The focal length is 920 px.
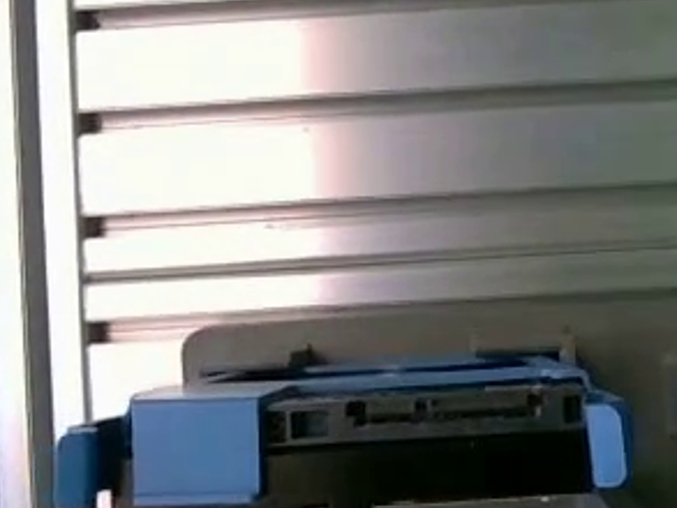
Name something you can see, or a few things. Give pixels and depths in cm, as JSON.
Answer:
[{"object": "blue bracket", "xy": [197, 442], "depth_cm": 19.0}]

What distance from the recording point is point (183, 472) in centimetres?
19.0

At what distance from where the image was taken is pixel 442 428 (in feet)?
0.614

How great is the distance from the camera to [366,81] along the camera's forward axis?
349mm

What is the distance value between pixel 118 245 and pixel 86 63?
7.1cm

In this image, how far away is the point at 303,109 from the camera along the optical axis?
0.352 m

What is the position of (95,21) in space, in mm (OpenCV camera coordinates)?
(-92, -89, 367)

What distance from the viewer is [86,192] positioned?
362mm

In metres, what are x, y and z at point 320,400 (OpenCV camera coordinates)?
(-0.004, 0.031, 0.194)

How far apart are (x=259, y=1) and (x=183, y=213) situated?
86 mm

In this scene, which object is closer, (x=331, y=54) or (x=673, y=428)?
(x=673, y=428)

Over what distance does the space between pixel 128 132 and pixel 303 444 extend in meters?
0.204

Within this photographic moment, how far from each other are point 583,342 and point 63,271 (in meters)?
0.198

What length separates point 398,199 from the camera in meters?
0.346

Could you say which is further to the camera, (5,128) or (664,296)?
(5,128)

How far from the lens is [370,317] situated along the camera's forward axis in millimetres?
341

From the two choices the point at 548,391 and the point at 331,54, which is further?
the point at 331,54

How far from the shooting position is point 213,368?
0.338 meters
